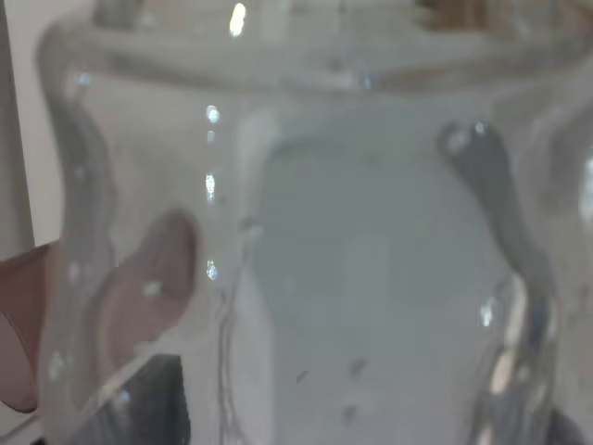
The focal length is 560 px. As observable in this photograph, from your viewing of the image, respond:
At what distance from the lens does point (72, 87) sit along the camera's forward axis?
10.02 inches

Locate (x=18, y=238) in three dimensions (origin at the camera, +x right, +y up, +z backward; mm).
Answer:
(-173, -12, -356)

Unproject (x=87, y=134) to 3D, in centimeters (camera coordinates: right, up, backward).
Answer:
(-9.3, 3.8, -25.5)

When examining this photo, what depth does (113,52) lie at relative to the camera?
243 mm

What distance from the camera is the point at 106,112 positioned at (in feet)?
0.819

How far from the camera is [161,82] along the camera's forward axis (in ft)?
0.787

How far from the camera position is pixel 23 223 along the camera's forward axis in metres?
0.347

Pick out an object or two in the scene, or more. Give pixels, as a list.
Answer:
- pinkish-mauve cup (18, 344)
- clear bottle (371, 279)

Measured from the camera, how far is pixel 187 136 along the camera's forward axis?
240 millimetres

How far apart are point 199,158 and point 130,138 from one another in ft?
0.112

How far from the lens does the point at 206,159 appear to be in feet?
0.779

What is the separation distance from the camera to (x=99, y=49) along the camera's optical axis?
24.6cm

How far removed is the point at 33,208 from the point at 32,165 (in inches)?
1.12

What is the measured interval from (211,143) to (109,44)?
0.202 ft

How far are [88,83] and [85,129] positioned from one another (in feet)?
0.066
